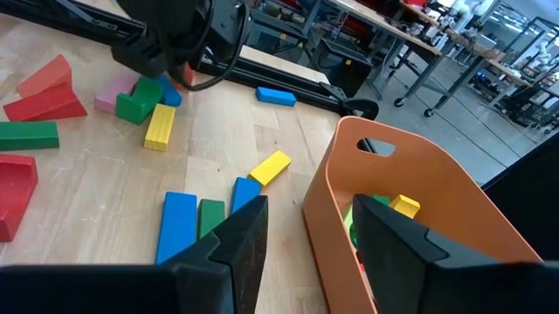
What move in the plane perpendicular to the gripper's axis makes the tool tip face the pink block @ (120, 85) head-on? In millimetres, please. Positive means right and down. [-209, -18]
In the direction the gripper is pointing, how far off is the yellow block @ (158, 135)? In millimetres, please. 207
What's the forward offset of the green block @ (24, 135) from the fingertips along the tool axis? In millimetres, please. 143
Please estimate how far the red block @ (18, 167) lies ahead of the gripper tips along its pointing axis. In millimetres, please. 104
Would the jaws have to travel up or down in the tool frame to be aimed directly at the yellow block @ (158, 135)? down
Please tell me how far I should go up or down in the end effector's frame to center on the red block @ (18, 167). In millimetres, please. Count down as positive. 27
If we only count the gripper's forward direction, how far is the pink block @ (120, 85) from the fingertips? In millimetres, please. 259
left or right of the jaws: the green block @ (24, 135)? left
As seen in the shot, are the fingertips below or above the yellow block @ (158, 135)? below
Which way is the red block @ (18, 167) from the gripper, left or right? left
